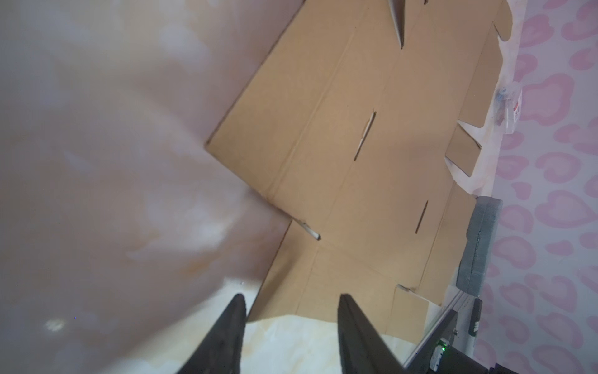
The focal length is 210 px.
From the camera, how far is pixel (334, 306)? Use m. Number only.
0.159

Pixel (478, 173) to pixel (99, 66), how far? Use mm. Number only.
491

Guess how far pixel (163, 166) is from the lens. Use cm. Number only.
8.3

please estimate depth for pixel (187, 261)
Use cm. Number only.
9.4

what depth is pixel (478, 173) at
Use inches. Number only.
14.4

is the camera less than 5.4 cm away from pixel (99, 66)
No.

